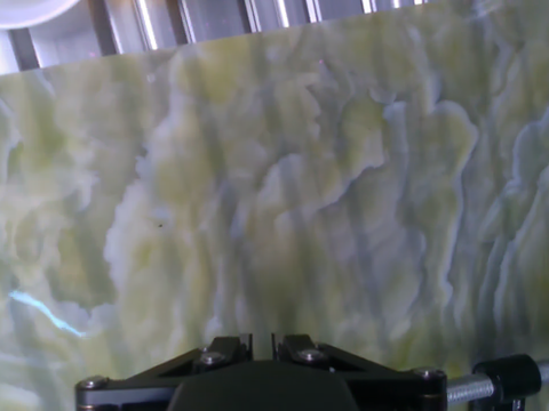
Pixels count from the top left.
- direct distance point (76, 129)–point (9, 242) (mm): 65
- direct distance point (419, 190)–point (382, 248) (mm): 47
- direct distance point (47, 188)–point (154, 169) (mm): 54
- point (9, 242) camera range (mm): 258
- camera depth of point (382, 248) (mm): 341
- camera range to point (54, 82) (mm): 260
